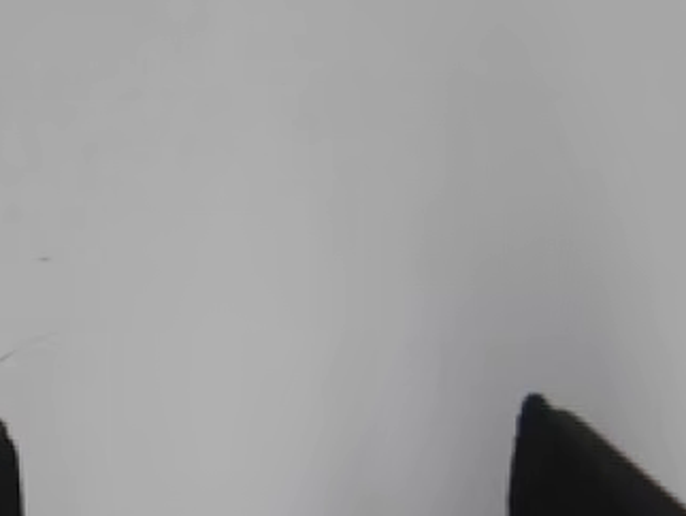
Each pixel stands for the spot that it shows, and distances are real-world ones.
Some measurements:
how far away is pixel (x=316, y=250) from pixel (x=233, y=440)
approx. 8.7 centimeters

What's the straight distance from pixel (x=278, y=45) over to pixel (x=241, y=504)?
approx. 21.5 centimeters

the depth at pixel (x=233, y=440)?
approx. 40.0 centimeters

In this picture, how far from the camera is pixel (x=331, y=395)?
approx. 40.6 centimeters

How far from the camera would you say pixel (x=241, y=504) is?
approx. 38.8 centimeters

